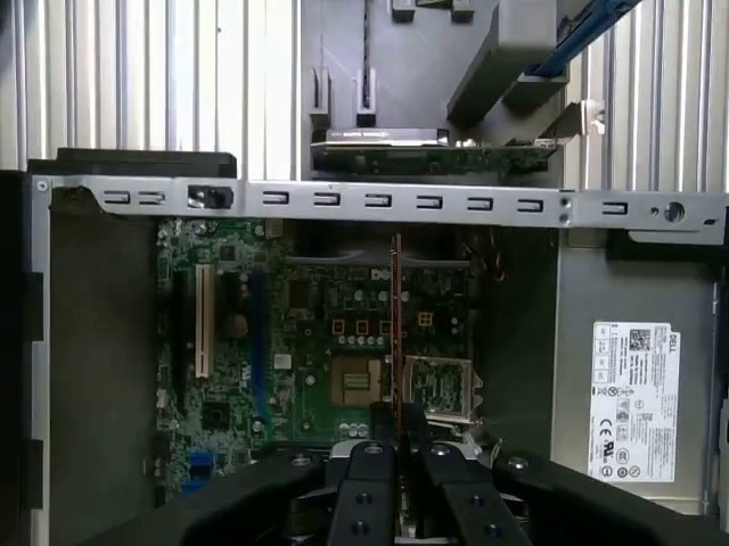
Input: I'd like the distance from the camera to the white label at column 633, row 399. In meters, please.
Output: I'd say 0.21 m.
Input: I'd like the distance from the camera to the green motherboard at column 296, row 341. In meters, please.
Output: I'd say 0.35 m.
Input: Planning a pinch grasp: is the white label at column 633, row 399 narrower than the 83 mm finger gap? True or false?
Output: true
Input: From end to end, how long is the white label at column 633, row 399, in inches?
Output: It comes to about 3 in.
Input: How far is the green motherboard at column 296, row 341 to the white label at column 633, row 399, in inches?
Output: Close to 9 in.
